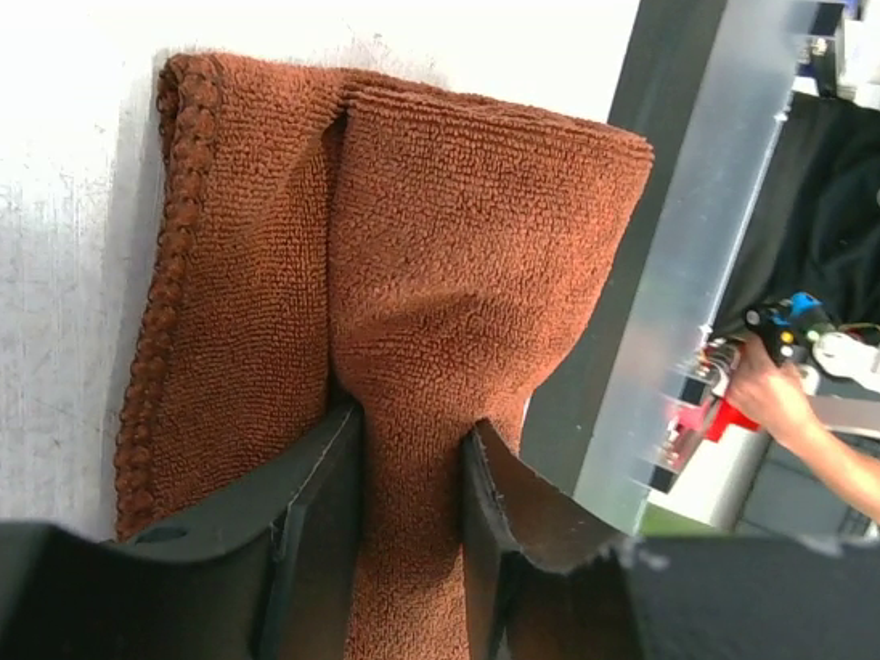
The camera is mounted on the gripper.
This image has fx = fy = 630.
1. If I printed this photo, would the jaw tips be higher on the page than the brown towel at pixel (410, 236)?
No.
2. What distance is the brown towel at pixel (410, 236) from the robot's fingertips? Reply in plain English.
Measured from the fingertips, the brown towel at pixel (410, 236) is 47 mm away.
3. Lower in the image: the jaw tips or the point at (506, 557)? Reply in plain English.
The point at (506, 557) is lower in the image.
